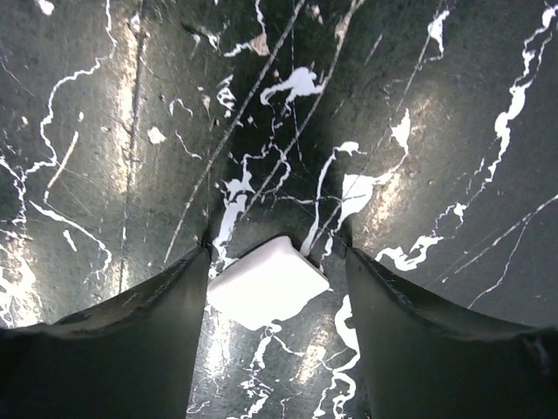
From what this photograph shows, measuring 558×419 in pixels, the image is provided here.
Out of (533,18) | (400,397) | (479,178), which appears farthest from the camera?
(479,178)

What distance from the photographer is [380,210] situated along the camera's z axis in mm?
143

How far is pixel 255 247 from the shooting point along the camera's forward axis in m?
0.151

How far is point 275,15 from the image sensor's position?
0.351 feet

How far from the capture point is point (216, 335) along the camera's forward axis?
0.587 ft

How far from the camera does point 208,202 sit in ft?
0.458

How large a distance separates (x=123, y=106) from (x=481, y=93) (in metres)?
0.127

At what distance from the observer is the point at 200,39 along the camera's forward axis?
0.110 metres

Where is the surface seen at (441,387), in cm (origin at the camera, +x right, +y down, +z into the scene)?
(3.0, 3.3, 6.4)

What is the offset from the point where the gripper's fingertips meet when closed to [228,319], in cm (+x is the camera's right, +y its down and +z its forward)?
(-2.5, 3.4, 2.4)

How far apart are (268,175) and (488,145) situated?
8.6cm

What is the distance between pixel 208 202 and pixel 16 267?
97 mm

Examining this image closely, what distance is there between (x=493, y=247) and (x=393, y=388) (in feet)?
0.322

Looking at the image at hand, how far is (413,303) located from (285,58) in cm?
8.5

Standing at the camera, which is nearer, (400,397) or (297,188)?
(400,397)

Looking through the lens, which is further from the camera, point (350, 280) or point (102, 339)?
point (350, 280)

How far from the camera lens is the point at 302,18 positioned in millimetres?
108

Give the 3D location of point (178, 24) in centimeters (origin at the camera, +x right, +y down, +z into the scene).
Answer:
(-3.3, -6.0, 10.7)

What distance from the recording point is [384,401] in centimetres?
9.6

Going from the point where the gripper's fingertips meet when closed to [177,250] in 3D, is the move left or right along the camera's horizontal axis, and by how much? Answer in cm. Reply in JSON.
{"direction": "left", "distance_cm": 4.5}

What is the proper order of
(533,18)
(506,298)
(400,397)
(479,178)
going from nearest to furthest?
(400,397) → (533,18) → (479,178) → (506,298)

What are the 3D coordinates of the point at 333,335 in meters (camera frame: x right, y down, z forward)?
(0.027, 0.065, 0.181)

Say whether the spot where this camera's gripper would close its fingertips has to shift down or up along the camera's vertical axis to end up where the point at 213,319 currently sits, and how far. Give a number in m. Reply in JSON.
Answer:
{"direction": "down", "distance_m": 0.034}

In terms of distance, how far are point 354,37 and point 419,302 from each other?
0.084 metres

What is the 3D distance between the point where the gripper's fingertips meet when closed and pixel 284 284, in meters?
0.018

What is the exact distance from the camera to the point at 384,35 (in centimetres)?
11.0
